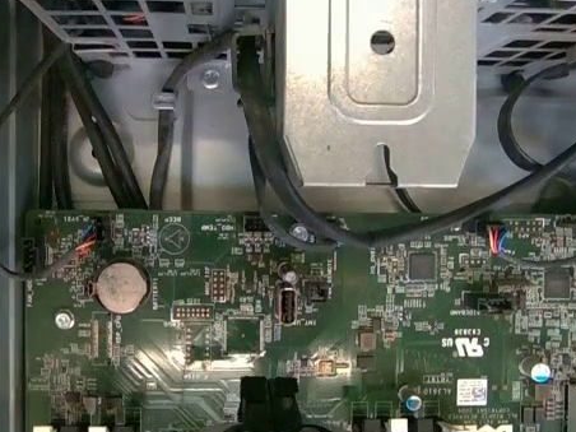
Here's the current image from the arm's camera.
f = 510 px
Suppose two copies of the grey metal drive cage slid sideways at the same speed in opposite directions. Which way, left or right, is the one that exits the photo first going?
right
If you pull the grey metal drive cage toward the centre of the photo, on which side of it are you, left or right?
left
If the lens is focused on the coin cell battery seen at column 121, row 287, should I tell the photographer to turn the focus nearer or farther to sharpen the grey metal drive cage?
nearer
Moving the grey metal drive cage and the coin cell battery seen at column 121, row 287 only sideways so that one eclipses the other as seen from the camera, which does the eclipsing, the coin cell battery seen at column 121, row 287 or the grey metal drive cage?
the grey metal drive cage
